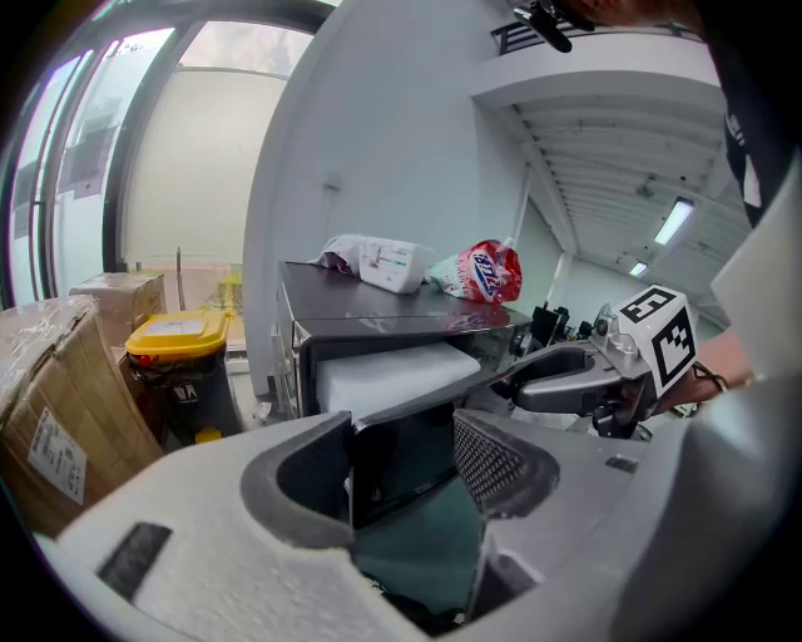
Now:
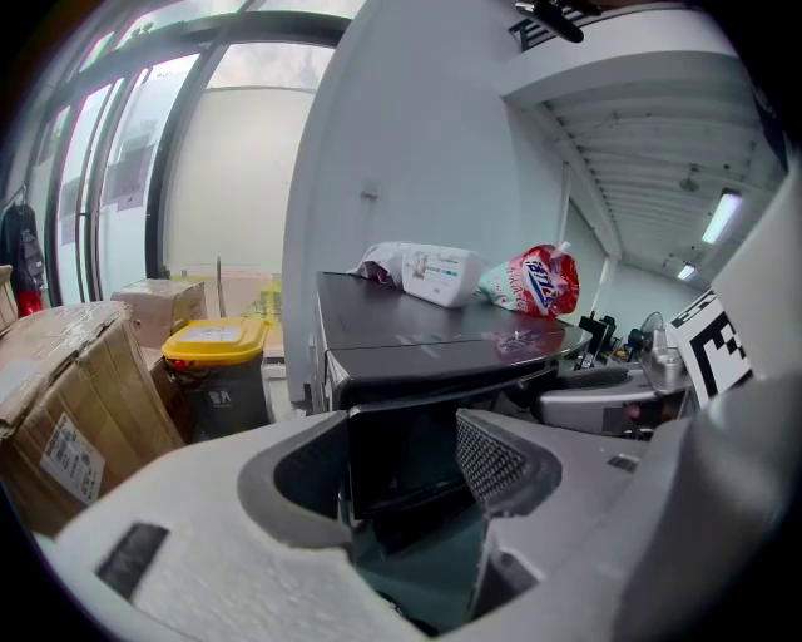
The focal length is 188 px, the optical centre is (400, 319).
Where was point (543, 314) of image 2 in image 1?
[488, 301]
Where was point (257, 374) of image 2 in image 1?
[221, 367]
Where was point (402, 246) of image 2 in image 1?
[360, 238]
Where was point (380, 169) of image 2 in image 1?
[344, 162]
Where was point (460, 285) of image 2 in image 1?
[408, 274]
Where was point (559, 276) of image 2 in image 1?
[503, 268]
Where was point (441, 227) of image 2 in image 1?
[402, 220]
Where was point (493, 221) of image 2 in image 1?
[452, 216]
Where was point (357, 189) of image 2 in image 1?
[320, 180]
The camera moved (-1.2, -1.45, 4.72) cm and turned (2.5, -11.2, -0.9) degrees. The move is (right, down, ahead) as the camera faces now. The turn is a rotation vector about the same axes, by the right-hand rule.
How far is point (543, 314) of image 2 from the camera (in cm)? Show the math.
Same point in image 1: (488, 301)
Lens distortion: too large to triangulate
Estimated depth ≈ 42.2 cm
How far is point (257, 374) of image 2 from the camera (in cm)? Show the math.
Same point in image 1: (221, 367)
Lens distortion: too large to triangulate
Estimated depth ≈ 59.0 cm
